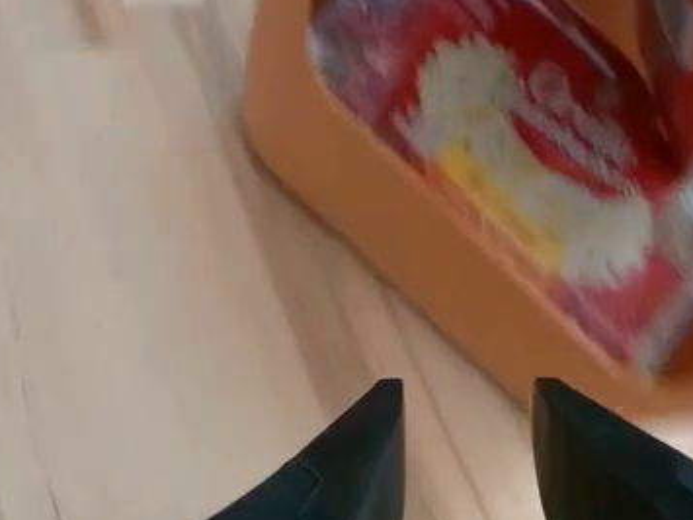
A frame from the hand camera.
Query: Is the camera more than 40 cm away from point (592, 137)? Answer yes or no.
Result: no
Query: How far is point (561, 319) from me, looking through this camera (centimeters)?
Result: 22.7 cm
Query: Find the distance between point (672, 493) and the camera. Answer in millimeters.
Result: 61 mm
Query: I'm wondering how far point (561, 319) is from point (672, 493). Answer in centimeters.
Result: 17.2 cm
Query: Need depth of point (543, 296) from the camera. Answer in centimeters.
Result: 22.7 cm
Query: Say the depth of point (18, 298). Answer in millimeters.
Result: 231 mm
